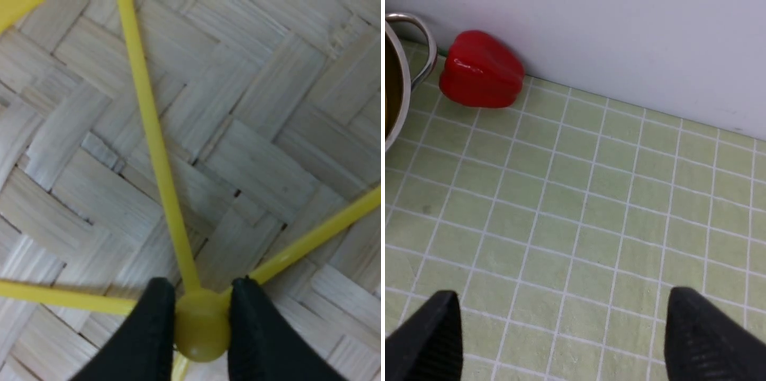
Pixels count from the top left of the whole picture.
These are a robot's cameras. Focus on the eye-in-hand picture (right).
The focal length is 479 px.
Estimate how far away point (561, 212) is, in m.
0.52
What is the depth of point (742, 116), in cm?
57.8
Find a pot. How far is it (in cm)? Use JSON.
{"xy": [403, 95], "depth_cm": 46.4}
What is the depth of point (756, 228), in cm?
55.7
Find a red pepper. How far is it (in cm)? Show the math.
Pixel: (482, 68)
Opposite edges: (446, 59), (522, 84)
Size in pixels = sqrt((522 - 446)^2 + (84 - 59)^2) = 80 px
True size ≈ 8.7 cm
Distance from the camera = focal length * true size / size in pixels = 479 * 8.7 / 80 = 52.1 cm
